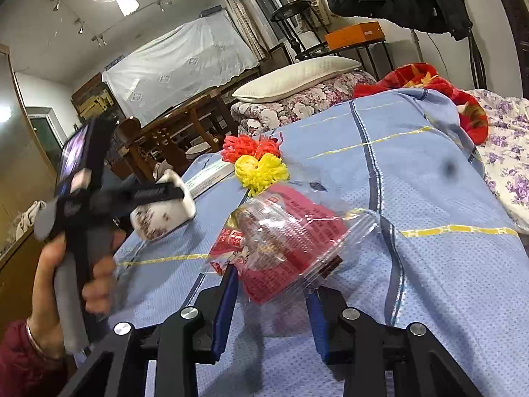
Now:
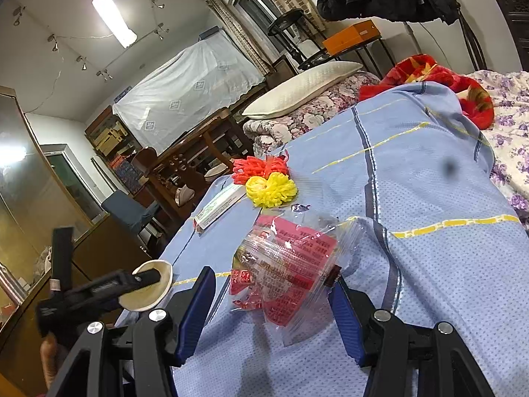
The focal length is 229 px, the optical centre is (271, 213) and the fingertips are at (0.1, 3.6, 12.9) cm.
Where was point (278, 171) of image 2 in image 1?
[271, 153]
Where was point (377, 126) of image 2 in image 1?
[377, 123]
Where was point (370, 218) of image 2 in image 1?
[376, 212]
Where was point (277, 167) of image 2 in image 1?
[269, 149]
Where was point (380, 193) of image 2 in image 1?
[385, 188]
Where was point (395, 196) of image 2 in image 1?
[400, 194]
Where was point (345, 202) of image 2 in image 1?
[349, 193]
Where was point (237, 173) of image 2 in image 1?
[226, 150]
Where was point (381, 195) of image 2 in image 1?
[386, 190]
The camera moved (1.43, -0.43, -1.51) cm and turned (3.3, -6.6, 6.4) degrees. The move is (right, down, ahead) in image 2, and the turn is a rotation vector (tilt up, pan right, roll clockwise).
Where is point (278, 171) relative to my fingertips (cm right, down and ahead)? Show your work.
In image 1: (271, 153)
Lens distortion: small
Corrected for the turn = (271, 153) rotated by (-3.3, 6.6, -6.4) degrees = (291, 166)
Parallax in x = 291 - 278 = 13 px
Pixels from centre = 291 - 271 = 20 px
Depth = (focal length * move right - pixels from centre * move ahead) / parallax = (229 * 1.43 - 20 * (-1.51)) / 13 = (327.47 - (-30.2)) / 13 = 357.67 / 13 = 27.5 cm
Right of the camera ~ 0.9 cm
Down from the camera ~ -5.2 cm
From the fingertips = (right, down, depth) - fingertips = (0.9, -5.2, 27.5) - (0.1, 3.6, 12.9) = (0.8, -8.8, 14.6) cm
Between the fingers? no
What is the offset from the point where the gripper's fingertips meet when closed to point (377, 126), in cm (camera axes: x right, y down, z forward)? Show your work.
In image 1: (377, 123)
Lens distortion: large, but it has little effect on this depth
Corrected for the turn = (377, 123) rotated by (-3.3, 6.6, -6.4) degrees = (397, 120)
Parallax in x = 397 - 377 = 20 px
Pixels from centre = 397 - 271 = 126 px
Depth = (focal length * move right - pixels from centre * move ahead) / parallax = (229 * 1.43 - 126 * (-1.51)) / 20 = (327.47 - (-190.26)) / 20 = 517.73 / 20 = 25.9 cm
Right of the camera ~ 13.7 cm
Down from the camera ~ -11.3 cm
From the fingertips = (right, down, depth) - fingertips = (13.7, -11.3, 25.9) - (0.1, 3.6, 12.9) = (13.6, -14.9, 13.0) cm
Between the fingers? no
